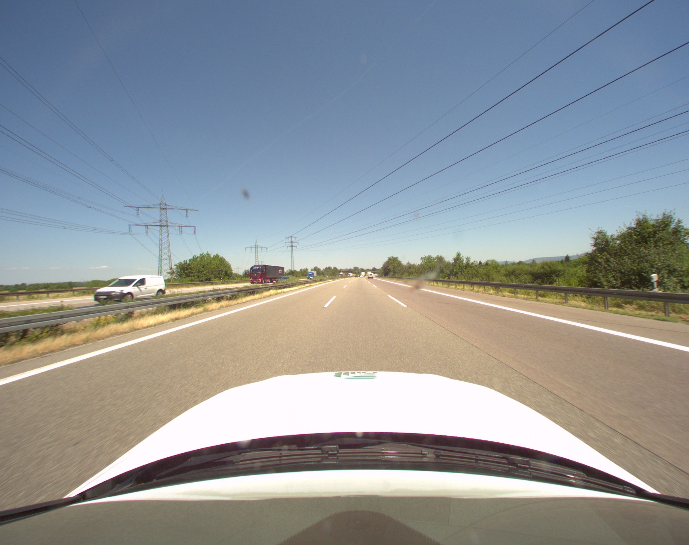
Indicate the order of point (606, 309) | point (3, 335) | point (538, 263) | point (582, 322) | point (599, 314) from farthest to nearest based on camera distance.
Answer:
point (538, 263)
point (606, 309)
point (599, 314)
point (582, 322)
point (3, 335)

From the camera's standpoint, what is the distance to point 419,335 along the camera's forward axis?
645cm

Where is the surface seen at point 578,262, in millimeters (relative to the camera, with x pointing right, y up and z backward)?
(13850, 604, -15238)

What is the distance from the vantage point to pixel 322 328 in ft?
24.5

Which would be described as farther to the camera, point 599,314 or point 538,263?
point 538,263

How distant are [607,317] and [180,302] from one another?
15.8 m

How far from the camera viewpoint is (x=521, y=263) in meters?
24.7

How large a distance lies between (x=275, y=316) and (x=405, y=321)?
15.7 feet

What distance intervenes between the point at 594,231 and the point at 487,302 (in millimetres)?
8566

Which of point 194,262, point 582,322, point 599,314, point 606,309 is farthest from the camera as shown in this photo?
point 194,262

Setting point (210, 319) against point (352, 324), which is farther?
point (210, 319)

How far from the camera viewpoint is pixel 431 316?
9133 mm

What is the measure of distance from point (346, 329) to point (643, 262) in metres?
14.9

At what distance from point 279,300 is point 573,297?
54.3 ft

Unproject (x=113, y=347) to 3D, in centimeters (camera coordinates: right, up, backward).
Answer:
(-514, -165, -605)

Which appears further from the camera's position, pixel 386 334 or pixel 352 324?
pixel 352 324

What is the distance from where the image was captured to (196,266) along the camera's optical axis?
50765 millimetres

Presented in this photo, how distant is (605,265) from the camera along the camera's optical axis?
13657 millimetres

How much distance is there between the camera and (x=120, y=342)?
21.4 ft

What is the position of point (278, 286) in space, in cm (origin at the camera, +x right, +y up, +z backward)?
(-650, -137, -2643)

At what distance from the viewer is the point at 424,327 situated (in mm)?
7235

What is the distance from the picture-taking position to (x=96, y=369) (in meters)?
4.65

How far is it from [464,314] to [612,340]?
4.18 m
